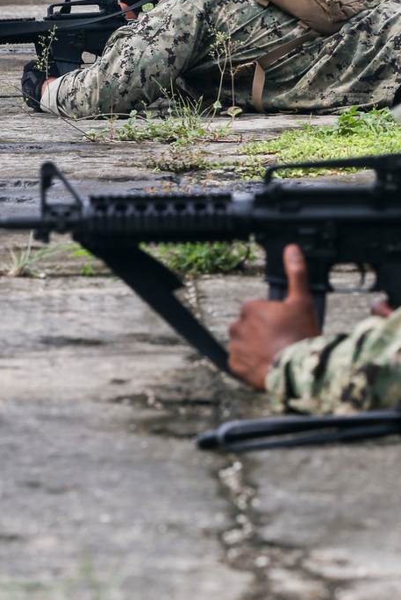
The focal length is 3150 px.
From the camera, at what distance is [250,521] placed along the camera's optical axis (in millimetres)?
6356

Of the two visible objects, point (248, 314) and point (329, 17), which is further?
point (329, 17)

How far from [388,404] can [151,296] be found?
4.21 feet

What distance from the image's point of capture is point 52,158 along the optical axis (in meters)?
14.6

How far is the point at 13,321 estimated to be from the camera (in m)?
9.57

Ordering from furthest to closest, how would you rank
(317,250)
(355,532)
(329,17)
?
(329,17) → (317,250) → (355,532)

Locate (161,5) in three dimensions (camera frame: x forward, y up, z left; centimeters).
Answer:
(1528, 143, 19)

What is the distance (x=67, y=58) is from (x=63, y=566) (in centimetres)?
1215

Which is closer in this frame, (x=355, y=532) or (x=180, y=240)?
(x=355, y=532)

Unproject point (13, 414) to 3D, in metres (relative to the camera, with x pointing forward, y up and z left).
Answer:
(7.75, -0.28, 0.46)

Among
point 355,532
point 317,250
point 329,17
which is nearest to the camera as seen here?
point 355,532

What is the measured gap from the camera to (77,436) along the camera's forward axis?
7.40 meters

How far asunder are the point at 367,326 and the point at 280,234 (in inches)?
24.1

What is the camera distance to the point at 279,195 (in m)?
7.58

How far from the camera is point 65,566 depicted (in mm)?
5929

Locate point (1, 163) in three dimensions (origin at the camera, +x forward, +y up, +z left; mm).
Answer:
(14485, 629, 916)

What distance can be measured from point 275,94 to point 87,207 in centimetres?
872

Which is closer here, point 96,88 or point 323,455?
point 323,455

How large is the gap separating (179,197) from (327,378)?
76 cm

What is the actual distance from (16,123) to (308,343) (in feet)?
30.8

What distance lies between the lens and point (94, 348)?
897 cm

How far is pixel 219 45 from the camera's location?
1537cm

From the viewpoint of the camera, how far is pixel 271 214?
7.62 metres
